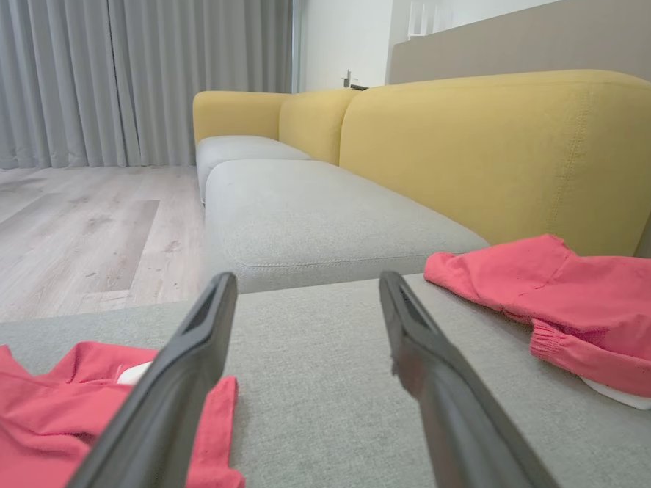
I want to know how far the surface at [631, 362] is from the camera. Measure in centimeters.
The surface at [631, 362] sits about 24.8 cm away.
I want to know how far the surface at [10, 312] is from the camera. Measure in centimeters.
The surface at [10, 312] sits about 93.7 cm away.
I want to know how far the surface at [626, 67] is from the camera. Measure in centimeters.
The surface at [626, 67] sits about 83.8 cm away.
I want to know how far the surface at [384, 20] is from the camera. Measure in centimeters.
The surface at [384, 20] sits about 180.9 cm away.
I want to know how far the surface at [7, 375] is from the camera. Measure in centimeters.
The surface at [7, 375] sits about 19.2 cm away.
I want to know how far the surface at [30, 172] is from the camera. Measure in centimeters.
The surface at [30, 172] sits about 276.5 cm away.
